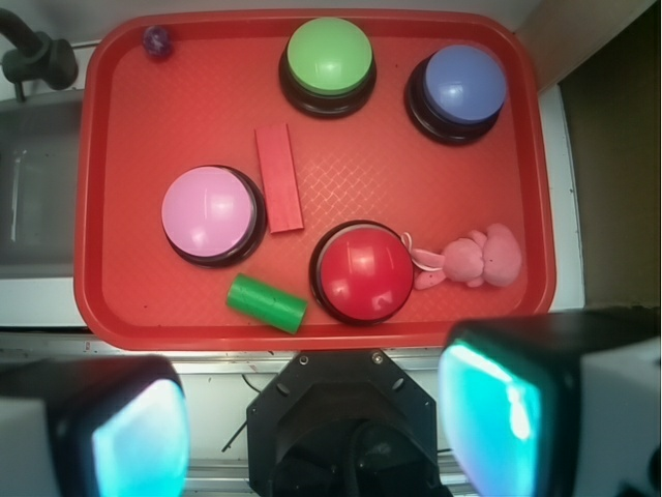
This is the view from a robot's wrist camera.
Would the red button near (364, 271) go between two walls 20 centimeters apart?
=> Yes.
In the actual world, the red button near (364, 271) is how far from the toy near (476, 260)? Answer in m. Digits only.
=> 0.095
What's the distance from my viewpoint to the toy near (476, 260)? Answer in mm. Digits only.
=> 275
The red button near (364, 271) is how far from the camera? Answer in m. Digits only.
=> 0.263
